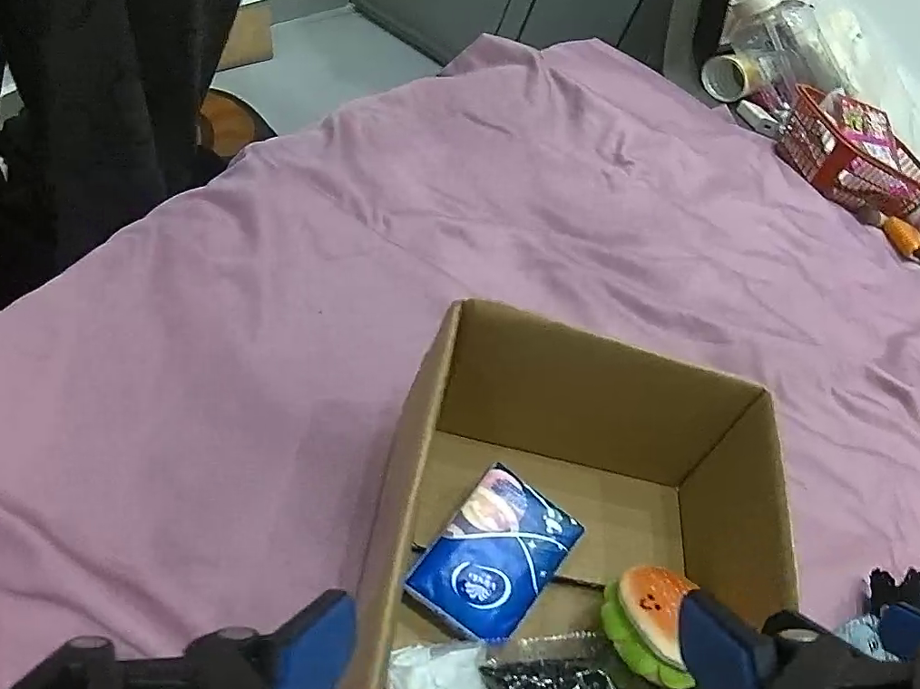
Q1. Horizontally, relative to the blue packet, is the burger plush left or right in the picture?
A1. Right

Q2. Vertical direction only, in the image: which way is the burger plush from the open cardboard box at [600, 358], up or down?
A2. Down

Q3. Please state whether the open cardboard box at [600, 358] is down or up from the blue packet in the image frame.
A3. Up

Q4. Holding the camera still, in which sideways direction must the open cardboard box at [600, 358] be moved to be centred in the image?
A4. Left

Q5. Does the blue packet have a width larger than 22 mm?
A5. Yes

